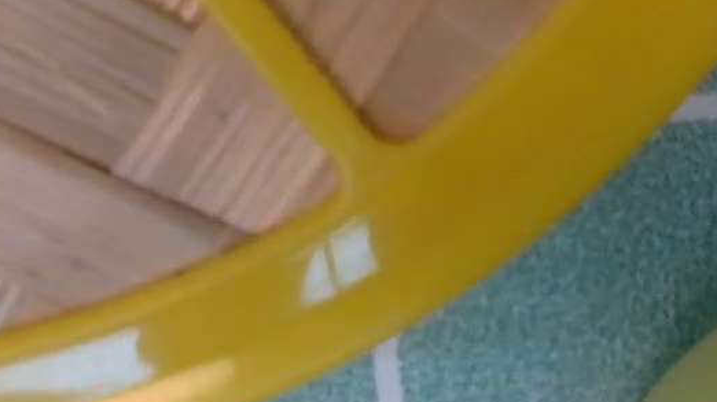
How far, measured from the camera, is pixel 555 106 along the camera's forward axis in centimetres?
10.5

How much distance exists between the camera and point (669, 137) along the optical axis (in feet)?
0.40

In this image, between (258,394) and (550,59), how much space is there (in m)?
0.04

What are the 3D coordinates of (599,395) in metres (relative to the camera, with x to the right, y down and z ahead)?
(0.025, 0.021, 0.129)

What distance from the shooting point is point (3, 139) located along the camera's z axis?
103mm

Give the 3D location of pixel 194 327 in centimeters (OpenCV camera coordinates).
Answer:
(-1.4, 1.1, 11.0)

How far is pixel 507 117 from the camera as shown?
105 millimetres

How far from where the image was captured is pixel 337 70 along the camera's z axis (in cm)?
10.2

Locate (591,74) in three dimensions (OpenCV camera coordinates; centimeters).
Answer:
(2.0, -1.1, 10.4)

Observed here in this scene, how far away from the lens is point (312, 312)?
0.361 ft

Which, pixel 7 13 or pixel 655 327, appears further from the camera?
pixel 655 327

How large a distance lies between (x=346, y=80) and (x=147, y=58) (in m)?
0.01

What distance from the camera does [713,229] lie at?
0.12 meters

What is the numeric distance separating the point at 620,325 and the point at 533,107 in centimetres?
3.3

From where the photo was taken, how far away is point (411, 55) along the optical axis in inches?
4.03

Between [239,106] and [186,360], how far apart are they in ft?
0.08

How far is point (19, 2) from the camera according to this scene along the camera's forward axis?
0.325 feet

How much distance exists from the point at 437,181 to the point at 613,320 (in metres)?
0.03

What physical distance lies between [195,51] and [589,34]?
3.2 centimetres
